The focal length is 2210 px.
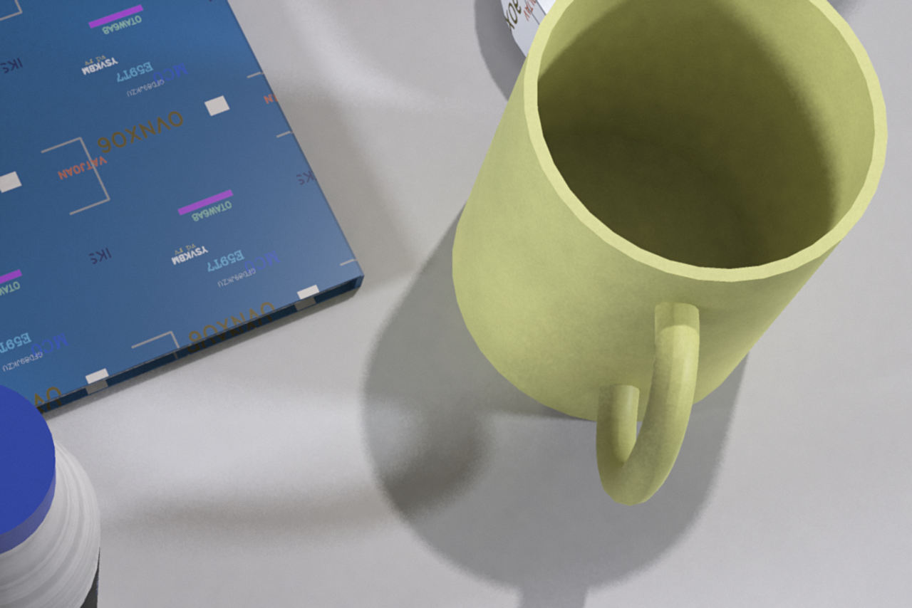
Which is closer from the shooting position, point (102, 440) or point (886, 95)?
point (102, 440)

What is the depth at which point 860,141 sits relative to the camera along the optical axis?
51.7cm

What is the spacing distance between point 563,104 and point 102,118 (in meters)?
0.12

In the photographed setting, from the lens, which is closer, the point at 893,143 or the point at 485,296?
the point at 485,296

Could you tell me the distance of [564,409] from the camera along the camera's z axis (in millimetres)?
576

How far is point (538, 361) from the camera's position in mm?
558

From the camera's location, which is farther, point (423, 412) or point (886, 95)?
point (886, 95)

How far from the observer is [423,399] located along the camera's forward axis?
574mm

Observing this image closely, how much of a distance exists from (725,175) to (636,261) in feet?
0.39

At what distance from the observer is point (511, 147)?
0.51 meters

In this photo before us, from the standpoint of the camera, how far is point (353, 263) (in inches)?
22.62

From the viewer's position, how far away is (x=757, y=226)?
0.59 metres

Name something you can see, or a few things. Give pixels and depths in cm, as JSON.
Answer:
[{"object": "mug", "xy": [676, 179], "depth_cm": 60.5}]

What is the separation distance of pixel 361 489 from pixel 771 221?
0.422 feet

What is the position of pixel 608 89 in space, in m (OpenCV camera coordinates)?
(0.040, -0.056, 0.580)

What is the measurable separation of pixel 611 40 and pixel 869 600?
0.16 m

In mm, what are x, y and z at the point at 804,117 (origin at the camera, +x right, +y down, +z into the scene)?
(86, -46, 547)

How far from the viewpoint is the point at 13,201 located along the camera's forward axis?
0.57m
